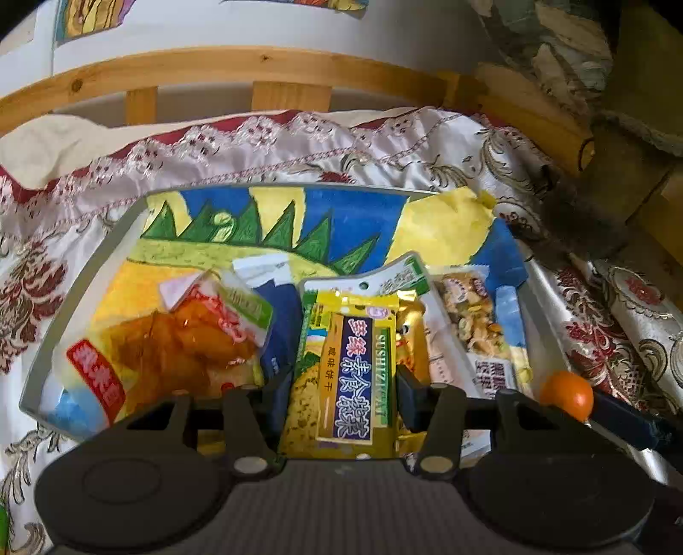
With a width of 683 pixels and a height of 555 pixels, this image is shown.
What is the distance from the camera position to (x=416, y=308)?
201mm

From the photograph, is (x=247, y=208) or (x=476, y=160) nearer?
(x=247, y=208)

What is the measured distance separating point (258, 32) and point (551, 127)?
18.33 inches

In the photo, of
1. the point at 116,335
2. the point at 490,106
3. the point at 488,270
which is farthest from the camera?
the point at 490,106

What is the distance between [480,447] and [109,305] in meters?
0.29

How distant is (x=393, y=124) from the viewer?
1.324ft

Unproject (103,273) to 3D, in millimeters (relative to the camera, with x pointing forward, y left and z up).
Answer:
(223, 216, 20)

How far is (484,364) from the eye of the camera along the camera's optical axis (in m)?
0.17

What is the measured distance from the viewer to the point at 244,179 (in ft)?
1.12

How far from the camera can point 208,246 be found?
0.890ft

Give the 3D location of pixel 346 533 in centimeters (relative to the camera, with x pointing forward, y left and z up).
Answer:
(4.1, 0.0, -3.9)

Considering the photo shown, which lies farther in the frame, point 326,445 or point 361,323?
point 361,323

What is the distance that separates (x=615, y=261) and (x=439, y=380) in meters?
0.24

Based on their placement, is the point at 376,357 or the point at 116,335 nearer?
the point at 116,335

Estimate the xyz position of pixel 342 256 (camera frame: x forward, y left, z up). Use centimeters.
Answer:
(27.1, 0.2, 3.4)

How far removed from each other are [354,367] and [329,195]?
0.20m

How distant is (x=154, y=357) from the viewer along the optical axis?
13.3 centimetres

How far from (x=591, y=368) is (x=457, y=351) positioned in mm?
129

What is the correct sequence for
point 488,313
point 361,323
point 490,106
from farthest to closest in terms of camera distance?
1. point 490,106
2. point 488,313
3. point 361,323

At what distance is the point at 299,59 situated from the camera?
36.3 centimetres

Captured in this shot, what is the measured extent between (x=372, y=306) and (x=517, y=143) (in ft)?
1.07

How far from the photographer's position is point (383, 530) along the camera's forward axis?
0.137ft

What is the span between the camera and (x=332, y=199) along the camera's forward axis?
29.6 centimetres
